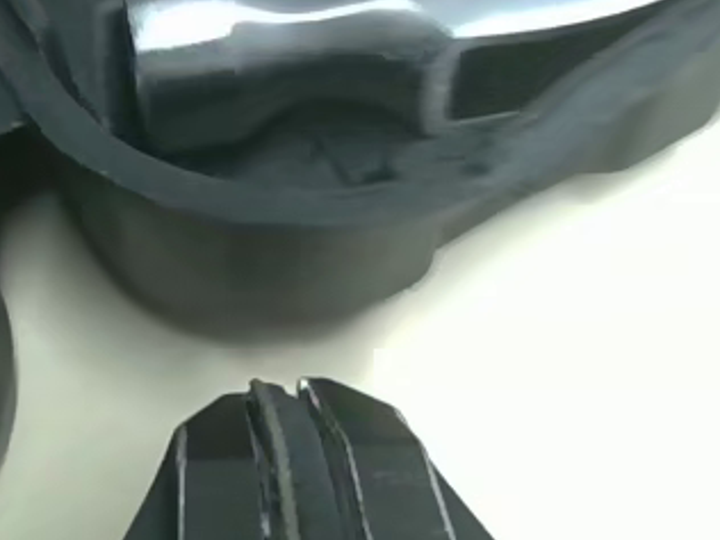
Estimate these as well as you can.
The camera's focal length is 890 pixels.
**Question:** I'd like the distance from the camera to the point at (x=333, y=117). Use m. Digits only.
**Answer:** 0.119

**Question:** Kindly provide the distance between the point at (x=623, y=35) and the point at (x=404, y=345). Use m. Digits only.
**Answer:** 0.047

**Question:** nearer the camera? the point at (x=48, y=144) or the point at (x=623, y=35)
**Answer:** point at (x=48, y=144)

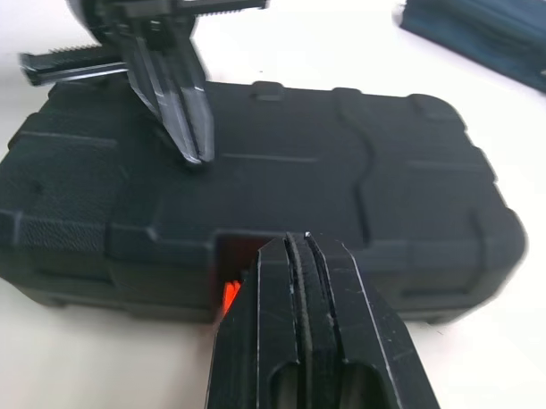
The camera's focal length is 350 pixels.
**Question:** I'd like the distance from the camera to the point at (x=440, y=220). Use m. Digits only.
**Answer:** 0.153

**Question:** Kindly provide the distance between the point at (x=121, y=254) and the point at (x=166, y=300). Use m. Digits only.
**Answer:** 0.030

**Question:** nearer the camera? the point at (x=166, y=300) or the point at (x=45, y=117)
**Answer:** point at (x=166, y=300)

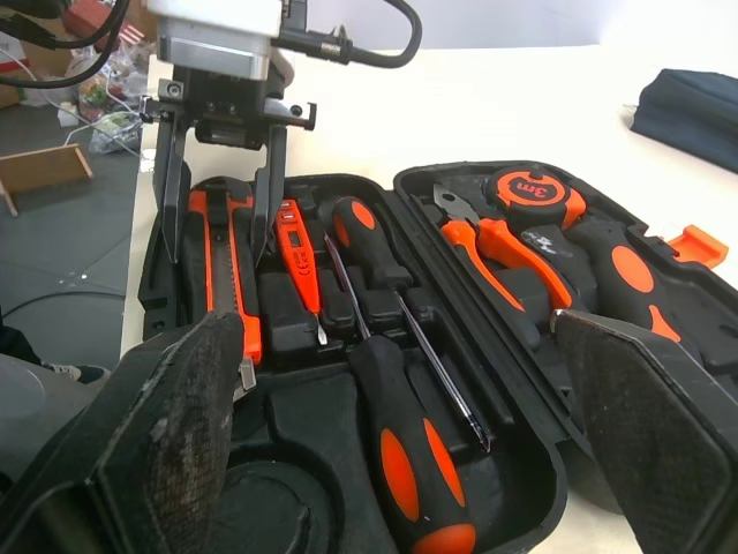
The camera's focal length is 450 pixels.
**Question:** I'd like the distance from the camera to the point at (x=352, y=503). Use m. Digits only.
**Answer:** 0.154

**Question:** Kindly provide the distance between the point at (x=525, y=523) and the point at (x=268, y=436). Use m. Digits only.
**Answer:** 0.097

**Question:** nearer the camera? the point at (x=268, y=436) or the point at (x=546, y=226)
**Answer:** point at (x=268, y=436)

